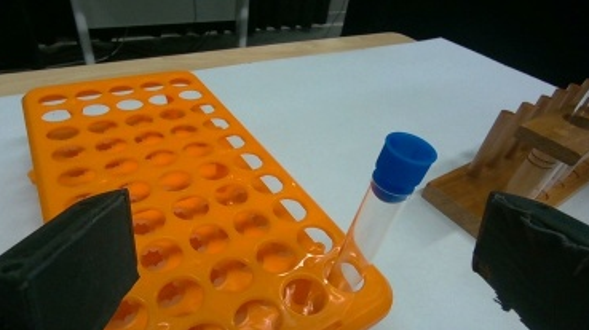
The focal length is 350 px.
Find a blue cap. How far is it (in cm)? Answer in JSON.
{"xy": [409, 155], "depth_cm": 10.8}
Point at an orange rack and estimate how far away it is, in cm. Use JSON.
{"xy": [235, 313], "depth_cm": 13.7}
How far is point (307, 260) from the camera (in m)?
0.16
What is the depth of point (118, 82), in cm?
26.2
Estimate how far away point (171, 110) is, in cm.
24.3
